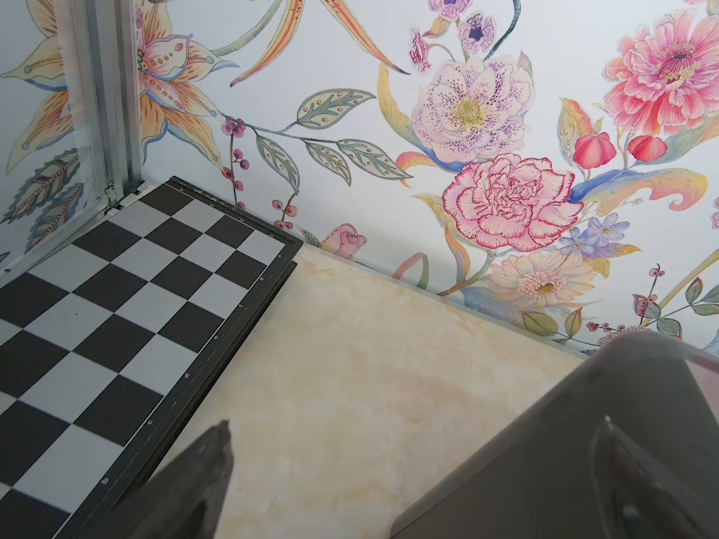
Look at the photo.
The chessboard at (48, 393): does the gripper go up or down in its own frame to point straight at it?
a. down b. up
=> a. down
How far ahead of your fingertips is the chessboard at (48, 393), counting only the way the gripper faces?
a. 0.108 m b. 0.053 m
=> a. 0.108 m
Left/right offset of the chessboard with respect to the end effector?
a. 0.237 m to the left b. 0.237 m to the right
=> a. 0.237 m to the left
